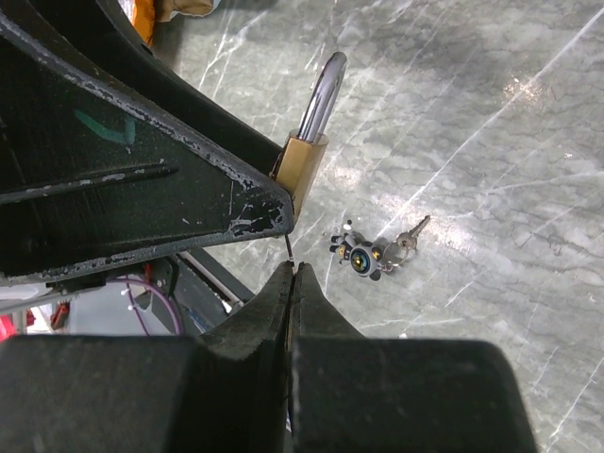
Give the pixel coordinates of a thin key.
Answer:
(288, 247)

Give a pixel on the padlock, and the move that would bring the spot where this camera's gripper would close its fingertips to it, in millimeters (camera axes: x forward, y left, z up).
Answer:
[304,170], offset (-42, -4, 34)

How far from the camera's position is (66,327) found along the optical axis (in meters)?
0.915

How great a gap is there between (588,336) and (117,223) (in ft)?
0.884

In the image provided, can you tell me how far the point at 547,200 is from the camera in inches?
9.20

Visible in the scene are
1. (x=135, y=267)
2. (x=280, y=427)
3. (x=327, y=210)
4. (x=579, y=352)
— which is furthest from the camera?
(x=135, y=267)

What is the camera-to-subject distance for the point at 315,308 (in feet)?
0.315

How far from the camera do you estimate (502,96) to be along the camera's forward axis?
0.243 meters

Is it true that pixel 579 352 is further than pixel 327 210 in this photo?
No

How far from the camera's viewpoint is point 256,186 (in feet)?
0.341

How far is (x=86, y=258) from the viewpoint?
0.344 ft

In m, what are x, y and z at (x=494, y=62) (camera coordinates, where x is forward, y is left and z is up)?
(0.243, -0.122, 0.107)

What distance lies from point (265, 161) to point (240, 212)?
0.131ft

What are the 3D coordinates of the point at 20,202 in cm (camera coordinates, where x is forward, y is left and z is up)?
(10.1, 8.0, 0.6)

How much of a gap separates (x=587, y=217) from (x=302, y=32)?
0.893 feet

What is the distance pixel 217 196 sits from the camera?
0.105m

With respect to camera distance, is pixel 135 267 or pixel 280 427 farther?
pixel 135 267

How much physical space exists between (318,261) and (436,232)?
0.123m

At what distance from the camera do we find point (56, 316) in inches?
36.42
